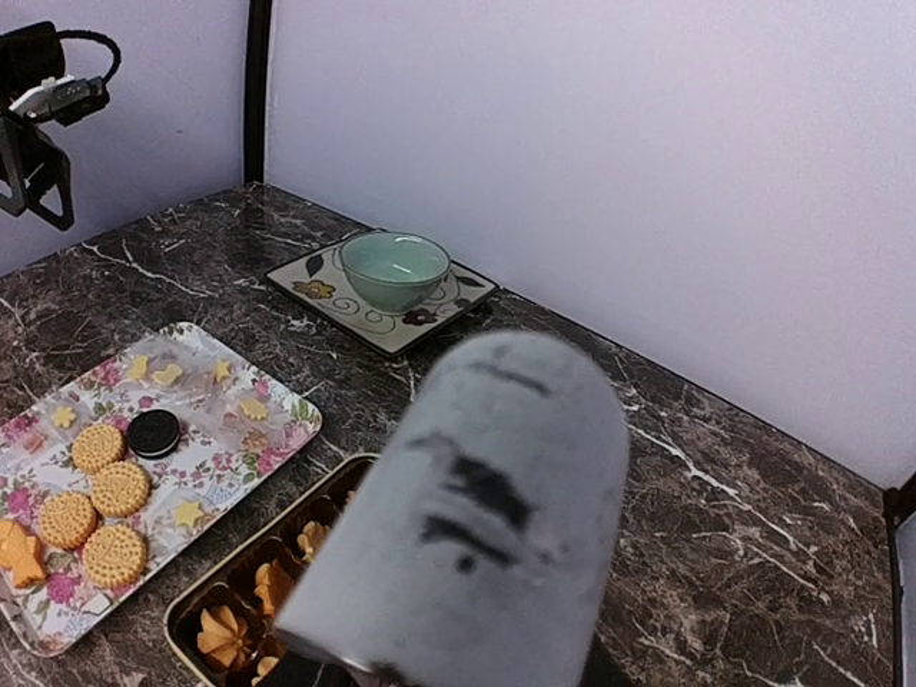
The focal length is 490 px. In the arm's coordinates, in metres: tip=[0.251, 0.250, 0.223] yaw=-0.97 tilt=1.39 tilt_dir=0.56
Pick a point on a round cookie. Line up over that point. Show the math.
Round cookie: at (122, 483)
Where the gripper would land: (446, 593)
Gap right in the image ≈ -0.205 m
Gap up in the image ≈ 0.137 m
Image right, in the arm's axes = (cos(yaw), sin(yaw)) = (cos(-0.97), sin(-0.97)) = (0.565, -0.825)
Image up, in the arm's axes = (-sin(yaw), cos(yaw)) = (0.825, 0.565)
Move = gap right · image right + gap up · image up = -0.205 · (0.565, -0.825) + 0.137 · (0.825, 0.565) = (-0.003, 0.247) m
Target = tip + move = (0.251, 0.250) + (-0.003, 0.247) = (0.248, 0.497) m
Distance to move = √((-0.003)² + 0.247²) = 0.247 m
Lined up before moving (within 0.02 m)? 0.247 ≥ 0.02, so no
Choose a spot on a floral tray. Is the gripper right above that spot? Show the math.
Floral tray: at (211, 473)
Where the gripper would land: (446, 593)
Gap right in the image ≈ -0.144 m
Gap up in the image ≈ 0.172 m
Image right, in the arm's axes = (cos(yaw), sin(yaw)) = (cos(-0.97), sin(-0.97)) = (0.565, -0.825)
Image up, in the arm's axes = (-sin(yaw), cos(yaw)) = (0.825, 0.565)
Move = gap right · image right + gap up · image up = -0.144 · (0.565, -0.825) + 0.172 · (0.825, 0.565) = (0.061, 0.216) m
Target = tip + move = (0.251, 0.250) + (0.061, 0.216) = (0.312, 0.466) m
Distance to move = √(0.061² + 0.216²) = 0.224 m
Lined up (within 0.02 m)? 0.224 ≥ 0.02, so no
